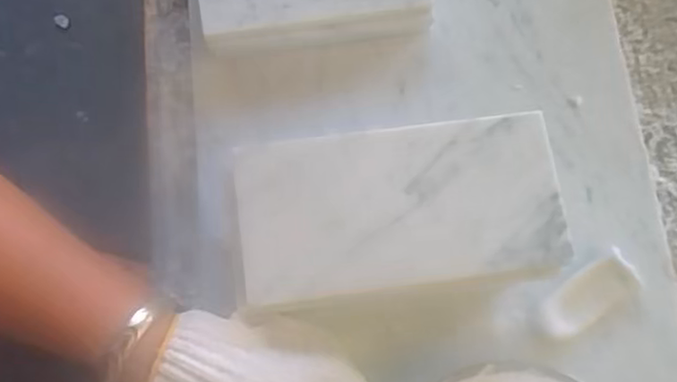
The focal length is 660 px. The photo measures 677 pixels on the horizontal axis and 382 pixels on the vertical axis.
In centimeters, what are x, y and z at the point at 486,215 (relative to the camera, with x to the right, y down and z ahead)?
(7.0, 1.2, 31.0)

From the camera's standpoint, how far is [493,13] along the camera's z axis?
472mm

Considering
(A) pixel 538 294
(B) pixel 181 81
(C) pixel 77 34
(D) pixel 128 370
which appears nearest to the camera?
(D) pixel 128 370

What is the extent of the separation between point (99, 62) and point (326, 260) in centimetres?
111.4

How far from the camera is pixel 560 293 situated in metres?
0.415

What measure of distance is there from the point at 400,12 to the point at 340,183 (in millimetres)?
172

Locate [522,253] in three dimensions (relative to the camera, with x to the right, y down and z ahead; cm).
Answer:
(8.6, 2.9, 30.6)

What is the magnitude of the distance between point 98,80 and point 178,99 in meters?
0.895

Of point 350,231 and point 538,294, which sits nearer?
point 350,231

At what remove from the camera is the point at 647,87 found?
1.545 feet

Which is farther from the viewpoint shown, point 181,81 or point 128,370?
point 181,81

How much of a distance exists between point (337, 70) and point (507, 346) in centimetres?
21.6

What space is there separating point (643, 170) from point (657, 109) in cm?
5.1

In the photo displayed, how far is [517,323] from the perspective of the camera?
41.1cm

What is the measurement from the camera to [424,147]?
31.7 cm

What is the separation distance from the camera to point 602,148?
17.69 inches

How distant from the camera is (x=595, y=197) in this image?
0.439 metres

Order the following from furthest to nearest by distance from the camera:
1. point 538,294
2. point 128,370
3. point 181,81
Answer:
point 181,81 → point 538,294 → point 128,370

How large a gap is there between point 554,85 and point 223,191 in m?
0.240

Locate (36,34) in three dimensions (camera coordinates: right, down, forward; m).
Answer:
(-0.585, -0.302, 1.270)

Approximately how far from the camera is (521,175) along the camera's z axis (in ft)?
1.034

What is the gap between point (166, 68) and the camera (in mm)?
462

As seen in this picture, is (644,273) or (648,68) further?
(648,68)
